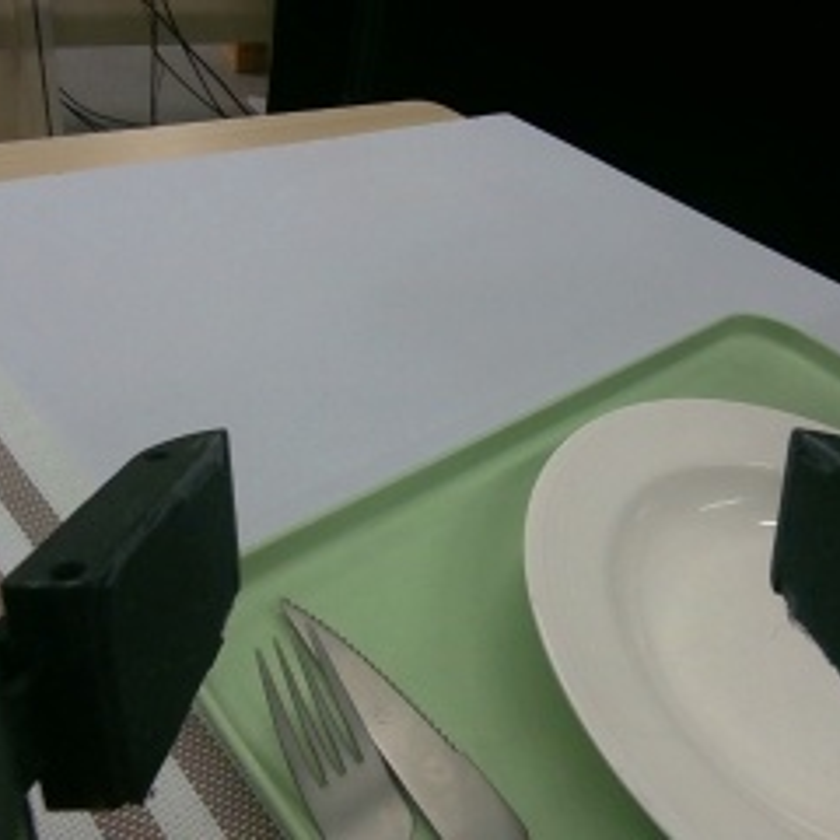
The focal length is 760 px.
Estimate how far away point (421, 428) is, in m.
0.327
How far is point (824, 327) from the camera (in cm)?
48.3
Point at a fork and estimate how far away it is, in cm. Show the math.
Pixel: (355, 799)
Edges: (289, 764), (363, 725)
Span in the image = √((363 - 289)² + (764 - 725)²) = 84 px
True span ≈ 2.3 cm
Depth = focal length · true span / span in the image = 760 · 2.3 / 84 = 20.8 cm
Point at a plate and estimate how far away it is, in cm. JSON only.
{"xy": [750, 754], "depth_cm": 23.3}
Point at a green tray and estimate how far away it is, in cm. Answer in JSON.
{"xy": [400, 568], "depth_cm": 26.2}
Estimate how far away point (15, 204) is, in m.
0.398
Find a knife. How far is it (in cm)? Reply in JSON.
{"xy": [453, 792], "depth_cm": 20.6}
